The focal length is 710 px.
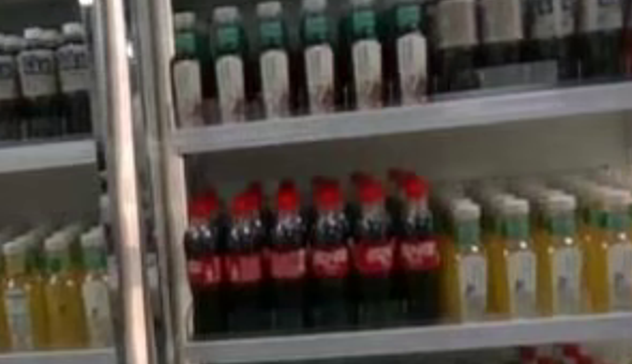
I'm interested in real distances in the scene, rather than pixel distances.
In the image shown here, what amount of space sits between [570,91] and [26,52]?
0.882 metres

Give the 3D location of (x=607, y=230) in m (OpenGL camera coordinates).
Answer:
(0.446, -0.081, -1.205)

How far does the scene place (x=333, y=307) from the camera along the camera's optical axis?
1194mm

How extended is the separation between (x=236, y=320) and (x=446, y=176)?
1.897ft

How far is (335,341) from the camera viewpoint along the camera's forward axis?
1162 millimetres

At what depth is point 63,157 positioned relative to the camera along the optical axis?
46.27 inches

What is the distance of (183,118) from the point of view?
1.190 metres

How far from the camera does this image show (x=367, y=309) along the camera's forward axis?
1200 millimetres

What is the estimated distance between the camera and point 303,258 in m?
1.188

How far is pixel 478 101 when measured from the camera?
1185 mm

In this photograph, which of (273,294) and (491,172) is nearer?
(273,294)

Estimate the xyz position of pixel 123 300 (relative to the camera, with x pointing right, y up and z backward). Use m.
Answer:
(-0.296, -0.181, -1.047)

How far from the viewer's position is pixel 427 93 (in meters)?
1.240

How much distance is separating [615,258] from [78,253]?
876 mm

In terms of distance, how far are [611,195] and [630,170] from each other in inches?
11.09

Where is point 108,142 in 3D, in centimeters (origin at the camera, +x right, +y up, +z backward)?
(-31.3, 6.1, -104.4)

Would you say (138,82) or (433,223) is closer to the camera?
(138,82)

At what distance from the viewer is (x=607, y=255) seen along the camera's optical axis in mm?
1184

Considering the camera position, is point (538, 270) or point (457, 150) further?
point (457, 150)

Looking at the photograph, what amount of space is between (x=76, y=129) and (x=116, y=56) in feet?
0.754

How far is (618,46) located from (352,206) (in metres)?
0.477

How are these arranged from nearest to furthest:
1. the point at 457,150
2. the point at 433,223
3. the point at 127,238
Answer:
1. the point at 127,238
2. the point at 433,223
3. the point at 457,150

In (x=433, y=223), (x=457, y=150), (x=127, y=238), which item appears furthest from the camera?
(x=457, y=150)
